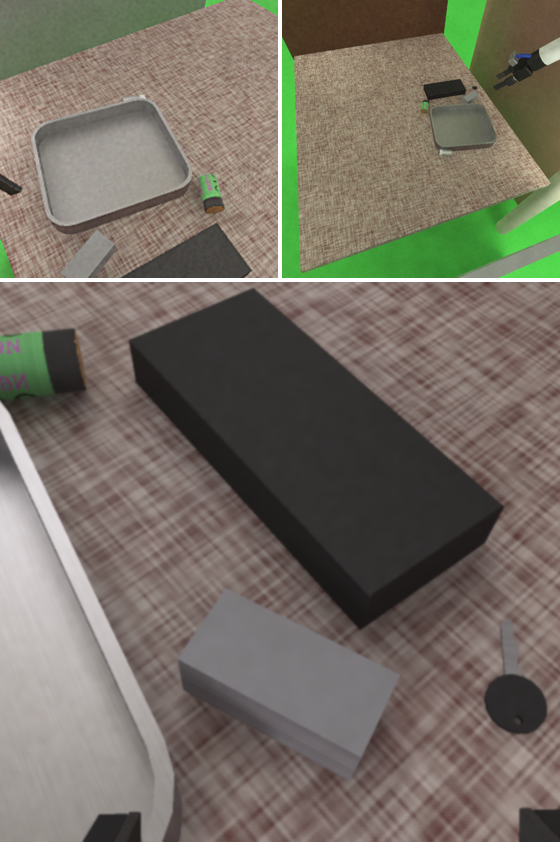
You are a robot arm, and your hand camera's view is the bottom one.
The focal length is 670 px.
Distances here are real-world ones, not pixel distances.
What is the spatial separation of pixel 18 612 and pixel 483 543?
8.68 inches

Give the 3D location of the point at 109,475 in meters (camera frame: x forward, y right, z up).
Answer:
(0.345, -0.087, 0.044)

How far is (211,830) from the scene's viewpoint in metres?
0.25

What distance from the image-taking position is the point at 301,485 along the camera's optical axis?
12.12 inches

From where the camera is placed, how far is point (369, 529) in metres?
0.30

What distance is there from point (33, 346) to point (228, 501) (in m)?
0.13

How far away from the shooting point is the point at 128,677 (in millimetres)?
247

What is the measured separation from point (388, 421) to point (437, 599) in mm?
92

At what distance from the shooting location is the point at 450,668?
11.63 inches

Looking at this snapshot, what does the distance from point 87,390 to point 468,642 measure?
0.810 feet

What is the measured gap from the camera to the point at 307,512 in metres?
0.30

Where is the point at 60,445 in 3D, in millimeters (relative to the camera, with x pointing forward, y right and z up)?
(355, -116, 61)

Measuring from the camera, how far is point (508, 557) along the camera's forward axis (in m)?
0.33

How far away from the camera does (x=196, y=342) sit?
0.36m

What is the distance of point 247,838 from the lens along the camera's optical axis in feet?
0.83

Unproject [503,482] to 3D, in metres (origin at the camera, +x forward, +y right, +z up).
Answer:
(0.356, 0.118, 0.042)

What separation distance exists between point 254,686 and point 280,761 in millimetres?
38
